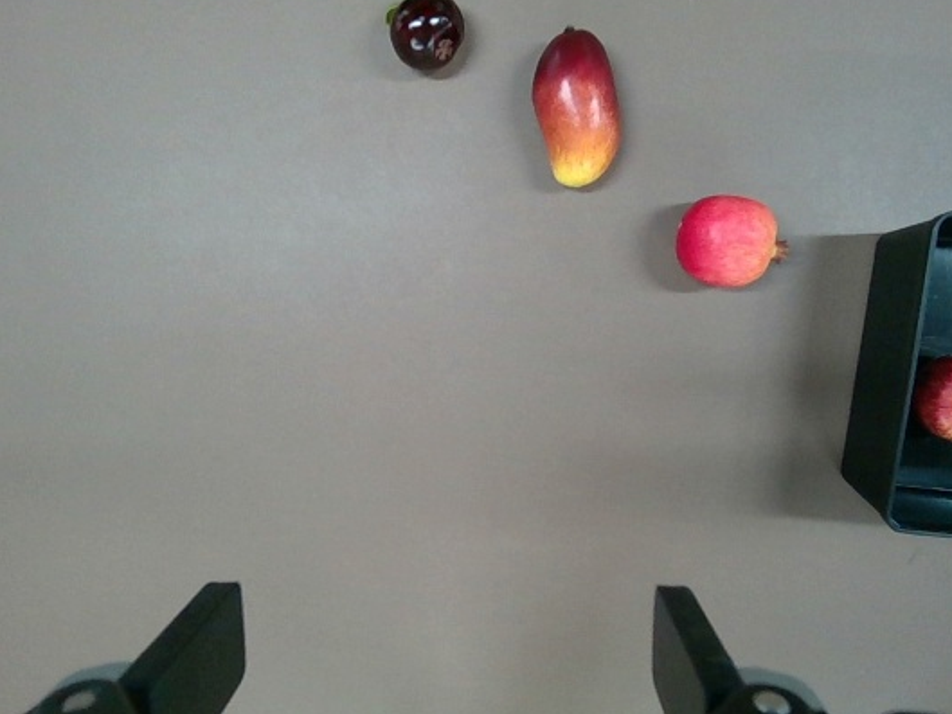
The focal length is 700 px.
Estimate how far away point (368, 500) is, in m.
0.657
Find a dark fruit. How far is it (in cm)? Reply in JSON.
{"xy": [427, 27], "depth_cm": 55.3}
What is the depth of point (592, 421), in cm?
63.3
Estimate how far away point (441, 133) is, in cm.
60.8
